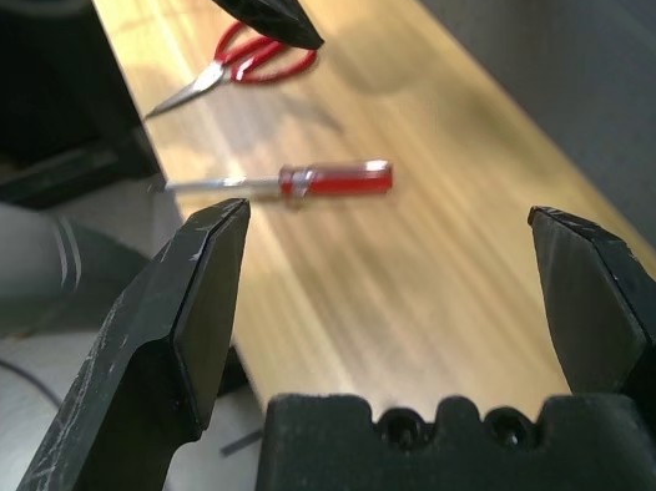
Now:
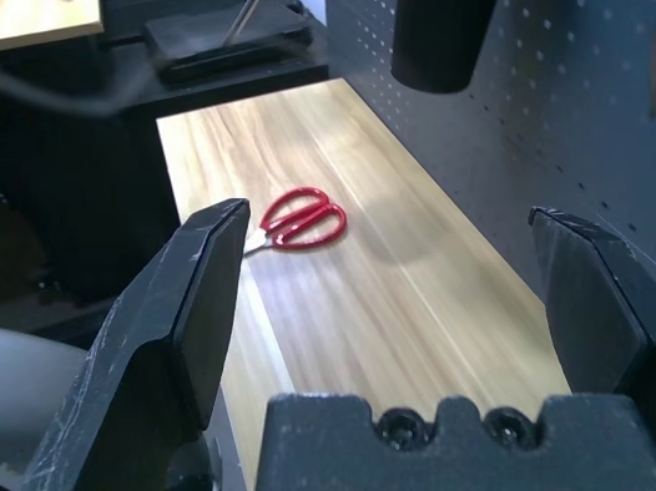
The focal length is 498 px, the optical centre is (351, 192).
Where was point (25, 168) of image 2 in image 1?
out of view
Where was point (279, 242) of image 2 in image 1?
[239, 76]
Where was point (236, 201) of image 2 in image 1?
on the gripper
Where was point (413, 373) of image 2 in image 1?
[405, 213]
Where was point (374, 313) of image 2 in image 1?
[358, 151]
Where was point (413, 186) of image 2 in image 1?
[391, 5]
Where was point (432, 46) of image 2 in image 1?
out of view
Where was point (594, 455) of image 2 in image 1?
on the gripper
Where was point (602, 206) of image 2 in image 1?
[640, 9]
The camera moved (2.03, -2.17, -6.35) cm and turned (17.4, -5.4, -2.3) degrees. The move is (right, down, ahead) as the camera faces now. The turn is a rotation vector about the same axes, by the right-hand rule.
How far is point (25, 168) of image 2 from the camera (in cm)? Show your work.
In image 1: out of view, so can't triangulate
Estimated depth ≈ 89.4 cm
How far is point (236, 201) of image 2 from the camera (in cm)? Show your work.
In image 1: it moves with the camera, so can't triangulate
Estimated depth ≈ 12.2 cm
